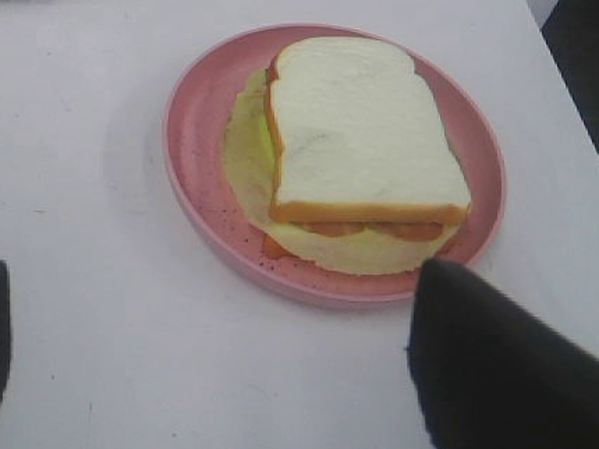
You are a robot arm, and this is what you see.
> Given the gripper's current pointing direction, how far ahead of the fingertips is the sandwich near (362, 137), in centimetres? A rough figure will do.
Approximately 26 centimeters.
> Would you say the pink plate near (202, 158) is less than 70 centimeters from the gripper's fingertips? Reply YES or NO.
YES.
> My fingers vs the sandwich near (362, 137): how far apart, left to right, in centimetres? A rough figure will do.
Right 9 centimeters.
